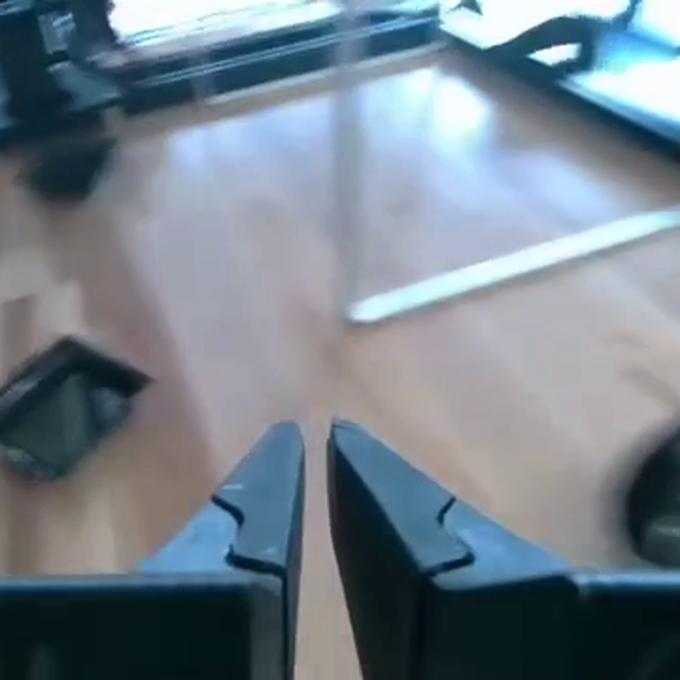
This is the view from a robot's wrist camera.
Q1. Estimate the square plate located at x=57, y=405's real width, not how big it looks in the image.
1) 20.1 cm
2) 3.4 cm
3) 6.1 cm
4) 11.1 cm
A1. 3

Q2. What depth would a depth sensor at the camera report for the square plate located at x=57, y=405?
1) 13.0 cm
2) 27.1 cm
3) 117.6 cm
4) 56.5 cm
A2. 2

